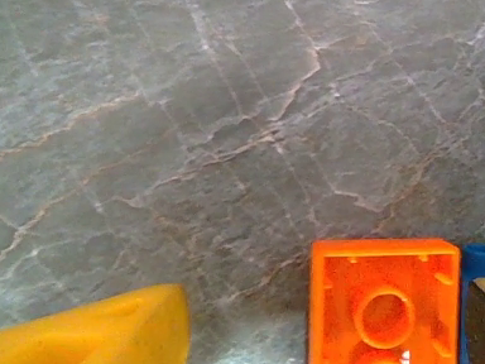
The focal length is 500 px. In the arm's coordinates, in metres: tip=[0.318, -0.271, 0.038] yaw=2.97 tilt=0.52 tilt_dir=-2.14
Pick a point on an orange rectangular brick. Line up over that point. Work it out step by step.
Orange rectangular brick: pixel (380, 322)
Spot straight below the gripper: (312, 288)
Offset right in the picture: about 0.016 m
Offset up in the picture: about -0.009 m
Picture right, in the arm's axes = (cos(yaw), sin(yaw)) = (cos(2.97), sin(2.97)) = (-0.985, 0.171)
Picture up, in the arm's axes = (-sin(yaw), cos(yaw)) = (-0.171, -0.985)
Move = offset right * picture right + offset up * picture up = 0.016 * (-0.985, 0.171) + (-0.009) * (-0.171, -0.985) = (-0.014, 0.012) m
Target = tip + move = (0.318, -0.271) + (-0.014, 0.012) = (0.304, -0.259) m
Distance to move = sqrt((-0.014)^2 + 0.012^2) = 0.018 m
Lined up to begin with (within 0.02 m)? 0.018 < 0.02, so yes
